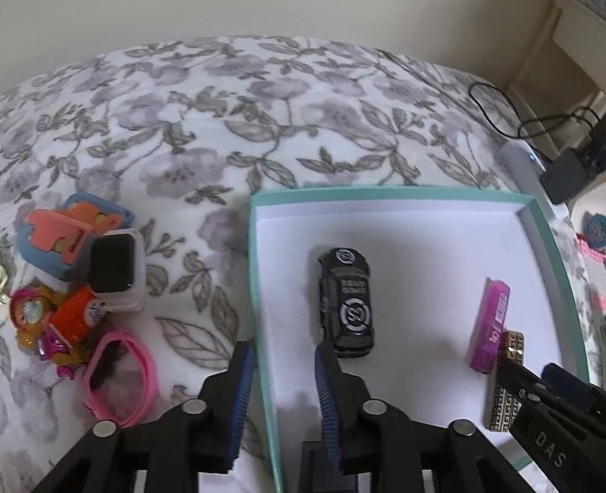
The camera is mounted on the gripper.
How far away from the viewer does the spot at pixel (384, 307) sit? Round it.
0.20 m
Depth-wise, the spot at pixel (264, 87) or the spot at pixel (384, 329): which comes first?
The spot at pixel (384, 329)
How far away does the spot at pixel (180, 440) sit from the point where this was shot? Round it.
0.06 m
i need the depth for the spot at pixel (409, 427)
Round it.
0.07 m
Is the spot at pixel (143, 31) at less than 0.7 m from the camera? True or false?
True
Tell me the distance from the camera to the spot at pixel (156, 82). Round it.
0.30 m
